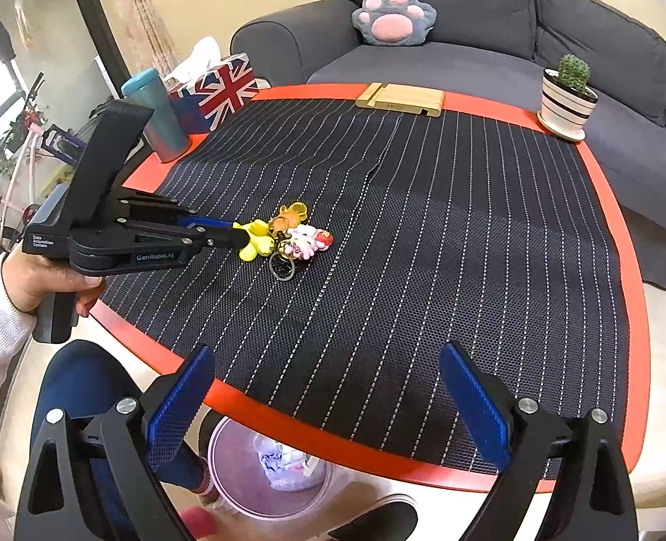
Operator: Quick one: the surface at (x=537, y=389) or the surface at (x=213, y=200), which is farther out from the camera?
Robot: surface at (x=213, y=200)
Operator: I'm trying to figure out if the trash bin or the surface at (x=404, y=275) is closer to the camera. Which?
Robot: surface at (x=404, y=275)
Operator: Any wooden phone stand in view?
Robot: Yes.
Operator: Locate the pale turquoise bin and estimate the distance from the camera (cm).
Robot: Pale turquoise bin not found.
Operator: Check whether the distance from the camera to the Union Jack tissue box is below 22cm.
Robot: No.
